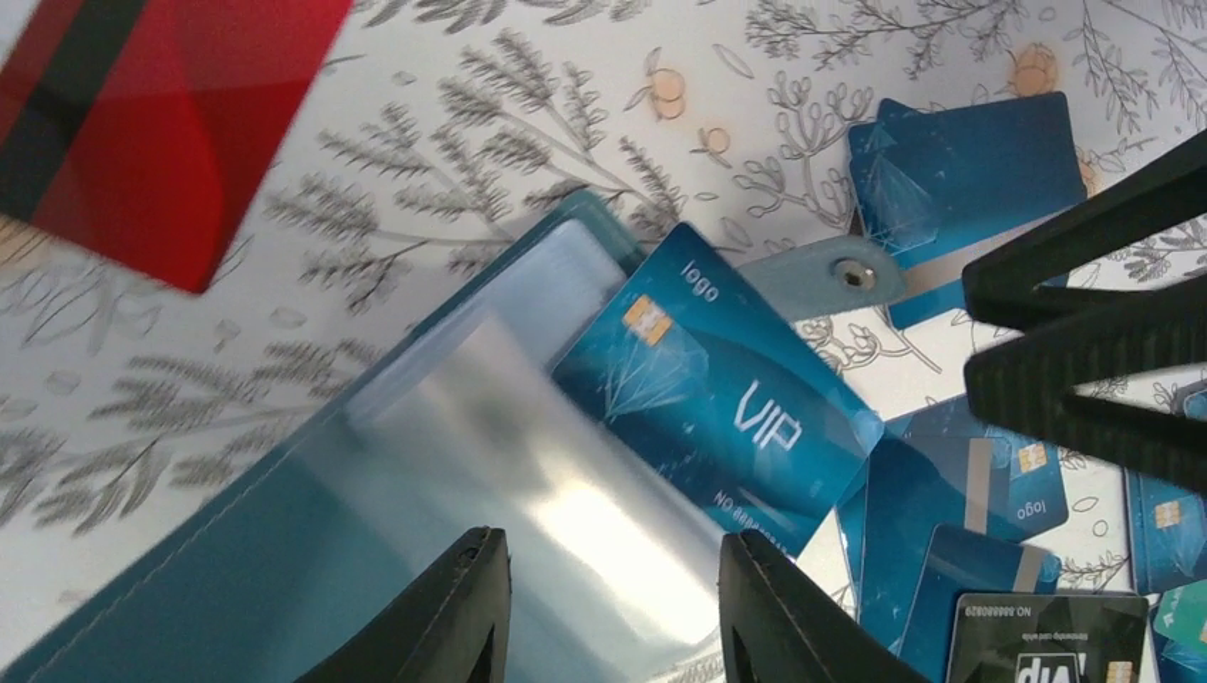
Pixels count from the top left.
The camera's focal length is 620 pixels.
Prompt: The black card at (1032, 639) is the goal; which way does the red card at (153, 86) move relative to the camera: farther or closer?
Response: Farther

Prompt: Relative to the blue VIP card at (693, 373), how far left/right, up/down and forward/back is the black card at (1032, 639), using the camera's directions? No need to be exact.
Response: Right 5 inches, down 4 inches and forward 2 inches

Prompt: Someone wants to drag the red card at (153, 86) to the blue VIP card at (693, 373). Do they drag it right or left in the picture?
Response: Right

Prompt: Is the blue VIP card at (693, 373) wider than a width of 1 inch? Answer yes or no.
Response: Yes

